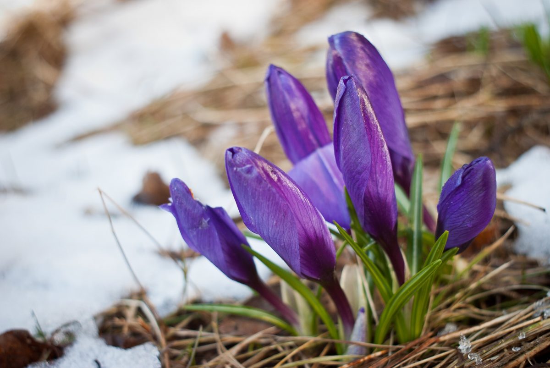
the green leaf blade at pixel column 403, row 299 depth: 171 millimetres
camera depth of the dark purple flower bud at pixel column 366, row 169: 158 millimetres
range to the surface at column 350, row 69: 176 millimetres
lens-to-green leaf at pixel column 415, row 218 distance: 196 millimetres
